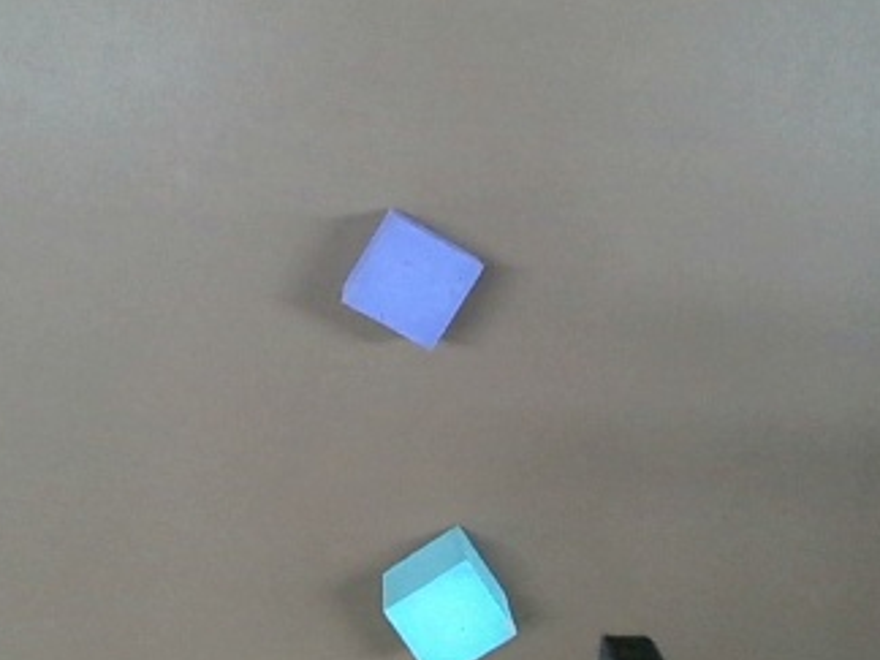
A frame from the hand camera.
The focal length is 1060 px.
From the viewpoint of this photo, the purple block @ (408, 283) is 0.62 meters away.
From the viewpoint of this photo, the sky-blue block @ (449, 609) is 0.65 meters away.
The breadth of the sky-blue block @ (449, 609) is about 0.07 meters.
